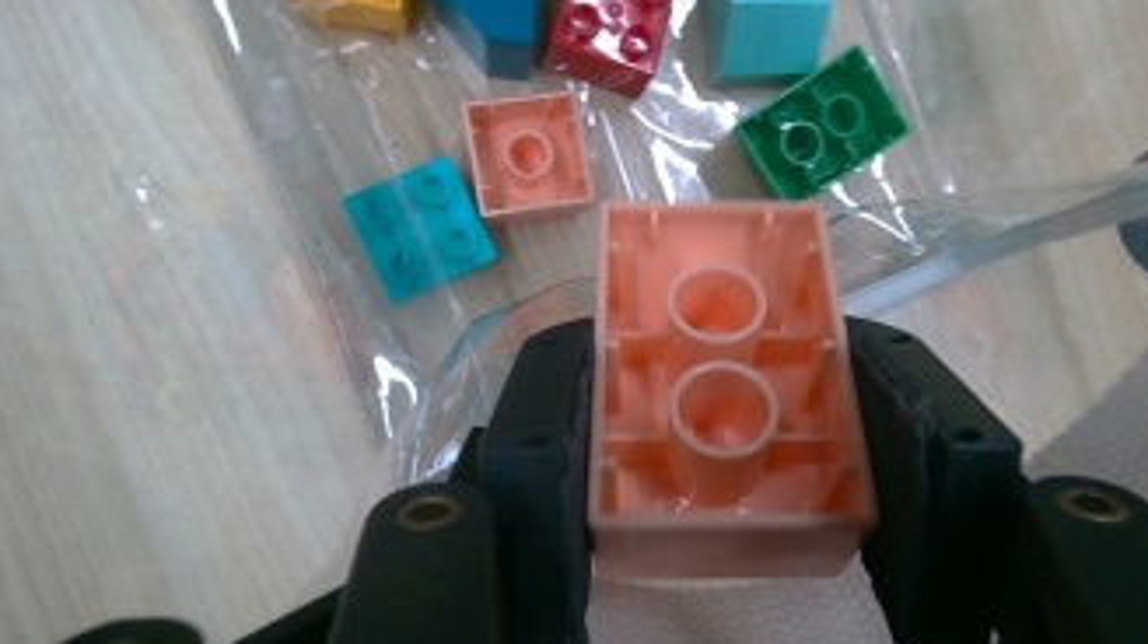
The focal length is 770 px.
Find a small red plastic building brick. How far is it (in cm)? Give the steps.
Pixel: (610, 22)
Edges: (560, 4), (663, 39)
Size in the image = √((663 − 560)² + (39 − 4)²) = 109 px
Actual size ≈ 3.1 cm
Distance = focal length × actual size / size in the image = 770 × 3.1 / 109 = 21.9 cm
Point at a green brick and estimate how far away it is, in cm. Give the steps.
Pixel: (831, 124)
Edges: (758, 168), (883, 90)
Size in the image = √((883 − 758)² + (168 − 90)²) = 147 px
Actual size ≈ 4.5 cm
Distance = focal length × actual size / size in the image = 770 × 4.5 / 147 = 23.6 cm
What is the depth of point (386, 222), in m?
0.20
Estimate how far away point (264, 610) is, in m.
0.22
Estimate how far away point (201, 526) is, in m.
0.21
